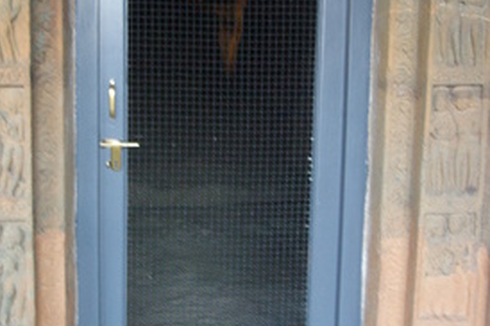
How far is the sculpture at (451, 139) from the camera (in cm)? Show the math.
Endpoints: (456, 85), (453, 192)
Real size ~ 34.1 cm
Size in the image = sqrt((456 - 453)**2 + (192 - 85)**2) = 107 px
Focal length ~ 860 px
Depth = focal length * real size / size in the image = 860 * 34.1 / 107 = 274.1 cm
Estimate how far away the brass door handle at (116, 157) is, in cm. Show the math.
Endpoints: (99, 146), (139, 146)
Real size ~ 14.0 cm
Size in the image = 139 - 99 = 40 px
Depth = focal length * real size / size in the image = 860 * 14.0 / 40 = 301.0 cm
